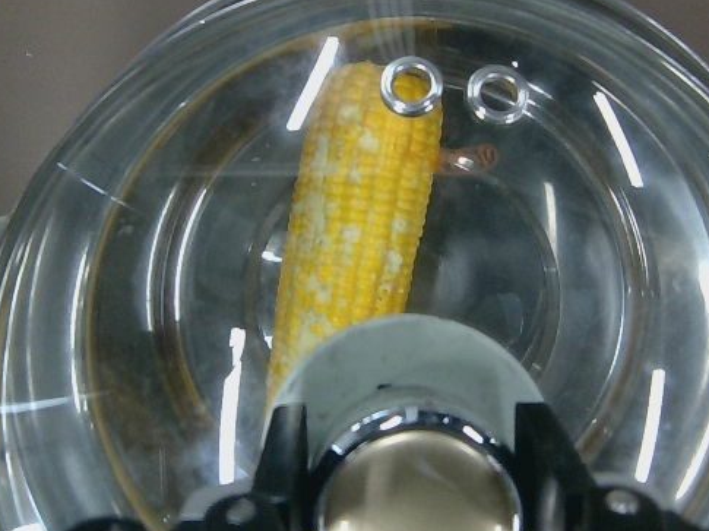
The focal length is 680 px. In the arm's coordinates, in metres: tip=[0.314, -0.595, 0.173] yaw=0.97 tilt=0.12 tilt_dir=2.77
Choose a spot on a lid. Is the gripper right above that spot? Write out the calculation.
Lid: pixel (598, 202)
Spot straight below the gripper: (411, 445)
Error right in the picture: about 0.075 m
Error up in the picture: about 0.057 m
Picture right, in the arm's axes = (cos(yaw), sin(yaw)) = (cos(0.97), sin(0.97)) = (0.565, 0.825)
Picture up, in the arm's axes = (-sin(yaw), cos(yaw)) = (-0.825, 0.565)
Move = error right * picture right + error up * picture up = 0.075 * (0.565, 0.825) + 0.057 * (-0.825, 0.565) = (-0.005, 0.094) m
Goal = tip + move = (0.314, -0.595) + (-0.005, 0.094) = (0.309, -0.501) m
Length of the move = sqrt((-0.005)^2 + 0.094^2) = 0.094 m
Lined up (within 0.02 m)? 0.094 >= 0.02, so no
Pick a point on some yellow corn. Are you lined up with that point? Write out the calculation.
Yellow corn: pixel (367, 158)
Spot straight below the gripper: (411, 445)
Error right in the picture: about -0.011 m
Error up in the picture: about 0.073 m
Picture right, in the arm's axes = (cos(yaw), sin(yaw)) = (cos(0.97), sin(0.97)) = (0.565, 0.825)
Picture up, in the arm's axes = (-sin(yaw), cos(yaw)) = (-0.825, 0.565)
Move = error right * picture right + error up * picture up = -0.011 * (0.565, 0.825) + 0.073 * (-0.825, 0.565) = (-0.066, 0.032) m
Goal = tip + move = (0.314, -0.595) + (-0.066, 0.032) = (0.248, -0.563) m
Length of the move = sqrt((-0.066)^2 + 0.032^2) = 0.073 m
Lined up (within 0.02 m)? 0.073 >= 0.02, so no
